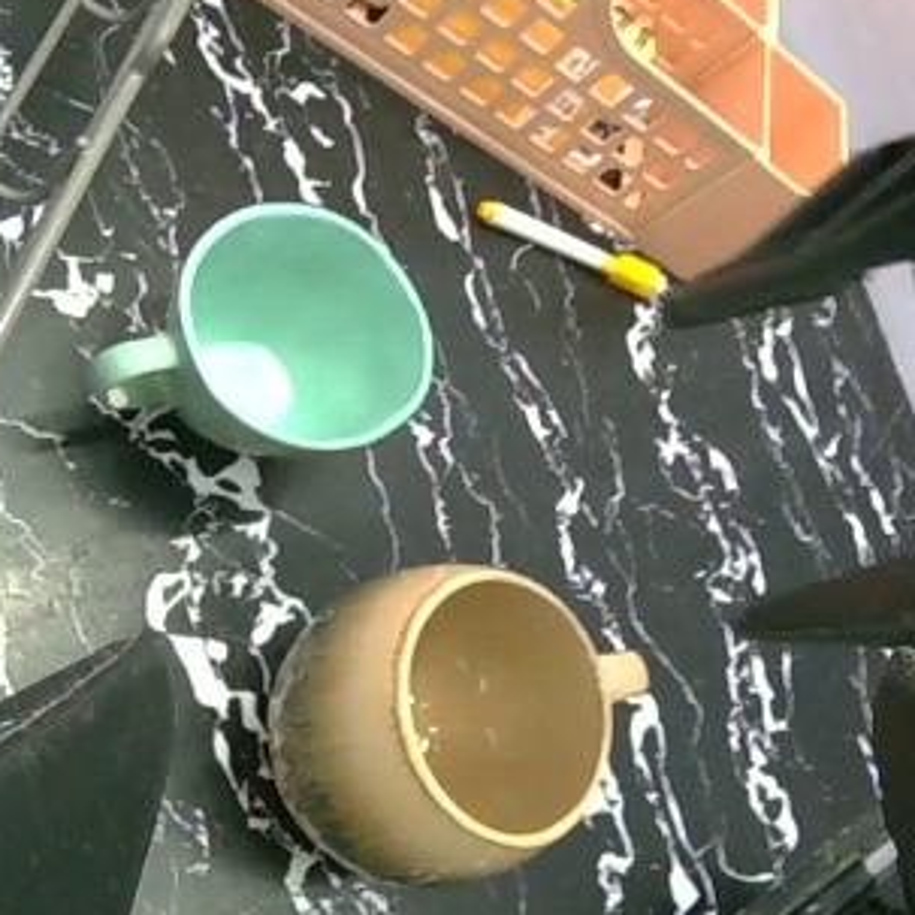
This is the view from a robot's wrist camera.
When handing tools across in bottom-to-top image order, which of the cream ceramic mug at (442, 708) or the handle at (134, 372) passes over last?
the handle
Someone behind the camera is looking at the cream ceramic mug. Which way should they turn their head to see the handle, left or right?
left
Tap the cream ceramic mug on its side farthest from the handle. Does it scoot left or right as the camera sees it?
left
